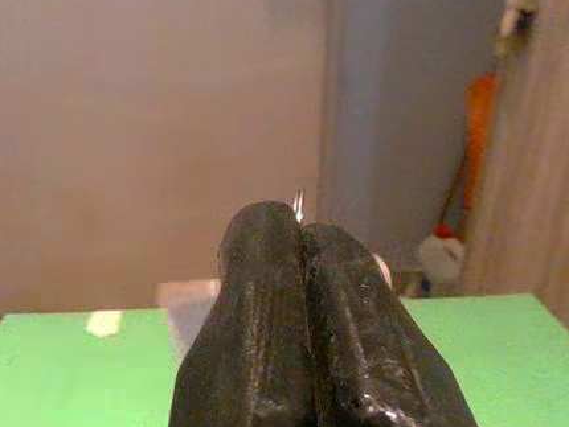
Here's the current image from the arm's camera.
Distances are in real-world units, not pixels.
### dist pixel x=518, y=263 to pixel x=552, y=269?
8.4 centimetres.

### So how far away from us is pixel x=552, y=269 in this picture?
80.3 centimetres.

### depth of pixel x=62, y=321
56.7 centimetres.

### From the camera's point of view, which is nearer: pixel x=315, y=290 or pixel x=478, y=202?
Pixel x=315, y=290.

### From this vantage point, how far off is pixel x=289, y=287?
7.0 centimetres.

